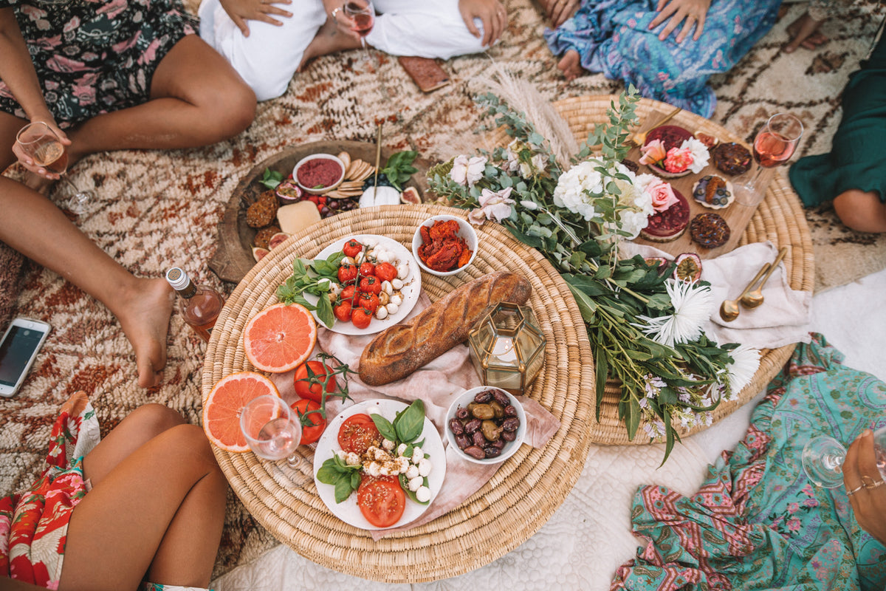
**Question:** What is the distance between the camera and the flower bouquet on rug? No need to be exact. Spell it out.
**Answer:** Nine hundred twenty-two millimetres.

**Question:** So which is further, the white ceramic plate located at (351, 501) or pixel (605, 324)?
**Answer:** Pixel (605, 324).

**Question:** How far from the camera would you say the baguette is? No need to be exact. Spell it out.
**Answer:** Eight hundred five millimetres.

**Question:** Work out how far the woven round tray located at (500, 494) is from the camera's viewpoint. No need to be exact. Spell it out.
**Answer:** Seven hundred fifty-two millimetres.

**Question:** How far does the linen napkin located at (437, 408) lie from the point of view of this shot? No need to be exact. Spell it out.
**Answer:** Seven hundred eighty-one millimetres.

